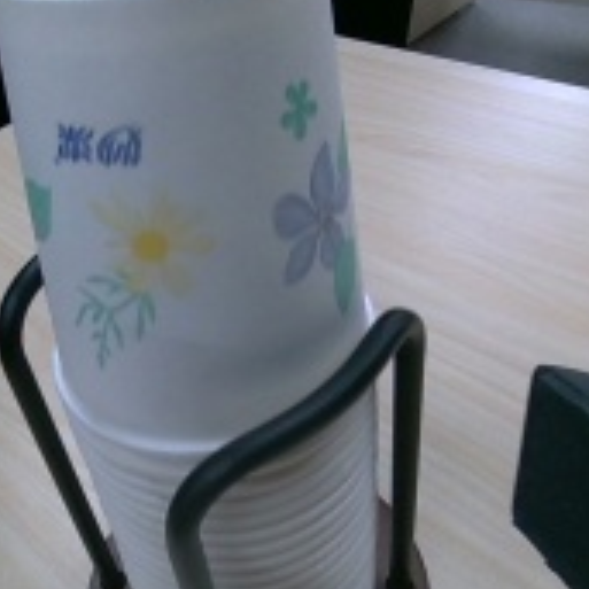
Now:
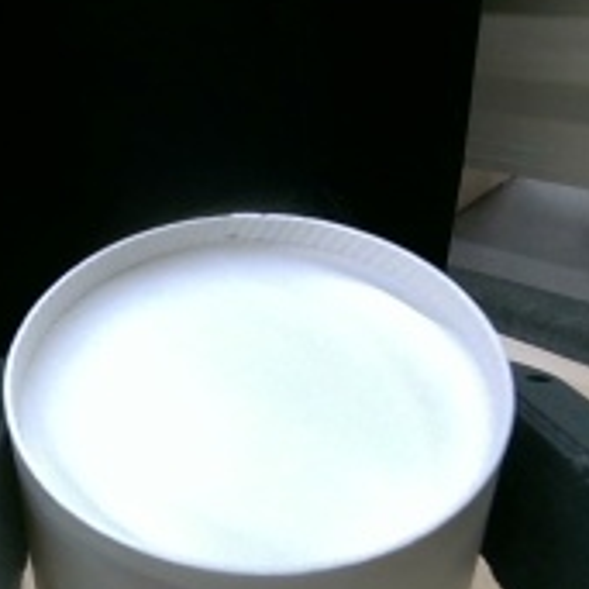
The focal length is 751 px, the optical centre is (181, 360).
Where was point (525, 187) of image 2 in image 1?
[481, 13]
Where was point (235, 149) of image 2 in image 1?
out of view
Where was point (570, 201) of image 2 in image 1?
[527, 25]
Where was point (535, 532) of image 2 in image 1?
on the gripper
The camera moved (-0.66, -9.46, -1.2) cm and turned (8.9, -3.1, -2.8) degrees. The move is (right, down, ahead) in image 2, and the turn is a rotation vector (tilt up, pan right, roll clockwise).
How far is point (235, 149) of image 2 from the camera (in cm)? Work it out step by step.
Match in image 1: out of view, so can't triangulate
Estimated depth ≈ 87.2 cm
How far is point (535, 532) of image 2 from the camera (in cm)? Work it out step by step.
Match in image 1: it moves with the camera, so can't triangulate
Estimated depth ≈ 8.3 cm
